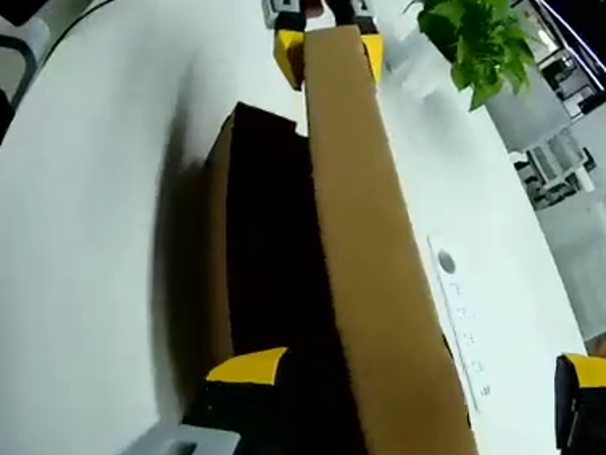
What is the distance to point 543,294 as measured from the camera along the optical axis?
2.174 ft

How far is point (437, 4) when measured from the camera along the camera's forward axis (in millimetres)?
541

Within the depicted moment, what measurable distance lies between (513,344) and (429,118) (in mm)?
531

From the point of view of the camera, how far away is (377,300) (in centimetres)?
12.0

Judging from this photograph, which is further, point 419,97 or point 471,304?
point 419,97

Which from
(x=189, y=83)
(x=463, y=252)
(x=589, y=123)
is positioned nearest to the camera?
(x=189, y=83)

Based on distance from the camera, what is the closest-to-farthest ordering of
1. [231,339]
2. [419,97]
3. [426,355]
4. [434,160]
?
[426,355] < [231,339] < [434,160] < [419,97]

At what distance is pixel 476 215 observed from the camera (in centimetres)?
62.9

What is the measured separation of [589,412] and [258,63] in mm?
526

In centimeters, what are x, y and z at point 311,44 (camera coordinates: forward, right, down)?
(22.2, -0.1, -13.1)

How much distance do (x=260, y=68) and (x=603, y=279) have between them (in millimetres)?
1070

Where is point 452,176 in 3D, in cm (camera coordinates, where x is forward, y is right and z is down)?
(64.4, 30.4, -10.5)

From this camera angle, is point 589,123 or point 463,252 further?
point 589,123

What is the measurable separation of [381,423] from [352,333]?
34 millimetres

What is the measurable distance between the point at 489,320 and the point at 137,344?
0.512 m

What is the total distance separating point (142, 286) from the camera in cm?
26.4

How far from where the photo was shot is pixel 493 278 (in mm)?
559

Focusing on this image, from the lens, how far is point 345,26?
22.4 cm

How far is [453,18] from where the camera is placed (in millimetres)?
513

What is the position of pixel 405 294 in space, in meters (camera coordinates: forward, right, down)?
(0.118, 0.036, 0.025)

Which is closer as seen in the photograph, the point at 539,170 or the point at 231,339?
the point at 231,339

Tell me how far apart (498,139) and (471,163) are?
37.4cm

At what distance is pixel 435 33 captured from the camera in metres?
0.575
